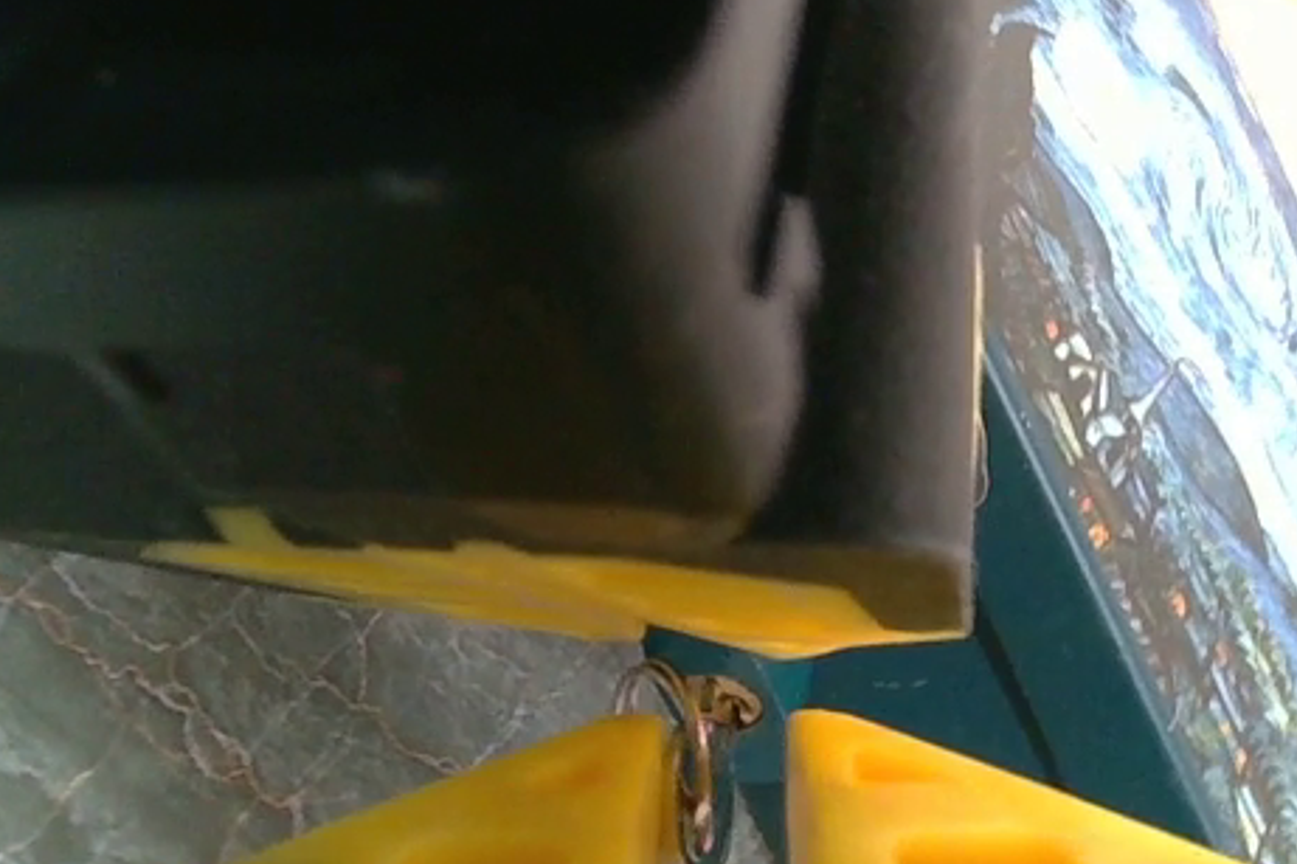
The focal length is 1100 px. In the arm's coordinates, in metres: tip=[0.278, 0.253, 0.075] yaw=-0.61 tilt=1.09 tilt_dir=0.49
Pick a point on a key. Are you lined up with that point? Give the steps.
Key: pixel (699, 789)
Spot straight below the gripper: (710, 767)
Error right in the picture ≈ -0.001 m
Error up in the picture ≈ -0.002 m
Picture right, in the arm's axes = (cos(yaw), sin(yaw)) = (cos(-0.61), sin(-0.61)) = (0.820, -0.573)
Picture up, in the arm's axes = (-sin(yaw), cos(yaw)) = (0.573, 0.820)
Move = error right × picture right + error up × picture up = -0.001 × (0.820, -0.573) + (-0.002) × (0.573, 0.820) = (-0.002, -0.001) m
New position = tip + move = (0.278, 0.253) + (-0.002, -0.001) = (0.276, 0.252) m
Length of the move = √((-0.002)² + (-0.001)²) = 0.002 m
Lined up (within 0.02 m)? 0.002 < 0.02, so yes
